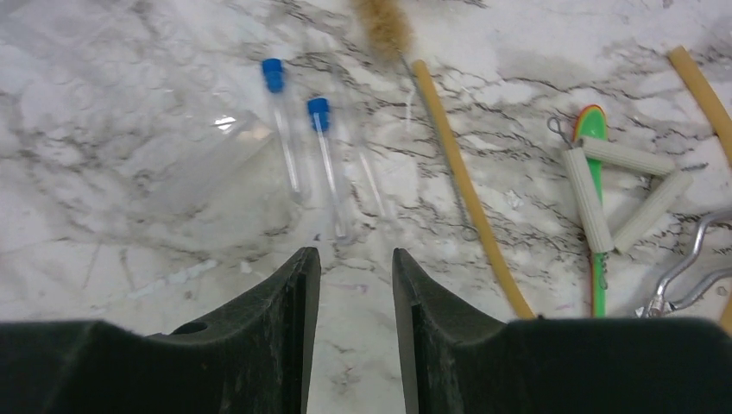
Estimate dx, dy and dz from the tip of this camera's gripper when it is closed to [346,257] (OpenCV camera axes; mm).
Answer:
(-7, 9, 67)

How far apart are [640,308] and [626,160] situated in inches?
3.15

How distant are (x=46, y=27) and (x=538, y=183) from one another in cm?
32.2

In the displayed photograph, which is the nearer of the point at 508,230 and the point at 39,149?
the point at 508,230

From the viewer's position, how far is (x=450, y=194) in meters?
0.21

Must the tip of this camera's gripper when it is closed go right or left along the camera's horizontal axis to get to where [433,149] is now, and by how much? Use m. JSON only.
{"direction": "right", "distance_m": 0.043}

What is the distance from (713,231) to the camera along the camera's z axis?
20.3cm

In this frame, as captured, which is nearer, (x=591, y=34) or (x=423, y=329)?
(x=423, y=329)

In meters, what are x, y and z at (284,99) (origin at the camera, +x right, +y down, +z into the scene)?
(-0.050, -0.066, 0.225)

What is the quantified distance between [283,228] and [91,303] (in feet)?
0.42

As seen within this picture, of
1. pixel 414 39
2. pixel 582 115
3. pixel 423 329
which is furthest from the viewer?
pixel 414 39

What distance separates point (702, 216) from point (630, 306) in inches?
2.50

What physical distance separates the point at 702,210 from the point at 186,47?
1.036 ft

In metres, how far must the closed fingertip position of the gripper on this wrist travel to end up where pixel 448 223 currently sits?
0.08

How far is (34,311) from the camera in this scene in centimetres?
22.8

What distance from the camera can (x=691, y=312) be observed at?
0.20m

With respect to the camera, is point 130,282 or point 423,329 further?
point 130,282

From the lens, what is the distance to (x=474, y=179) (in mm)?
214

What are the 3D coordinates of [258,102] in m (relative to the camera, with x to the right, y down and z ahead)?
(-0.066, -0.065, 0.226)

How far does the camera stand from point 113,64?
234 mm

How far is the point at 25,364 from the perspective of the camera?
31mm

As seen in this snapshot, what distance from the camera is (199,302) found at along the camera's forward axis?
0.724 feet

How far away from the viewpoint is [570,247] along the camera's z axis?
20.8cm

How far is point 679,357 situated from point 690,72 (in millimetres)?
252

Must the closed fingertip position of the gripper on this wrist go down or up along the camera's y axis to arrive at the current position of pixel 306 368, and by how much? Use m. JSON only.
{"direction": "down", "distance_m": 0.029}

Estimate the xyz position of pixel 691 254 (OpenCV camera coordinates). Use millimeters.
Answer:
(176, 25, 202)

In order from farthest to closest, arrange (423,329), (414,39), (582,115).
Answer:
(414,39) → (582,115) → (423,329)
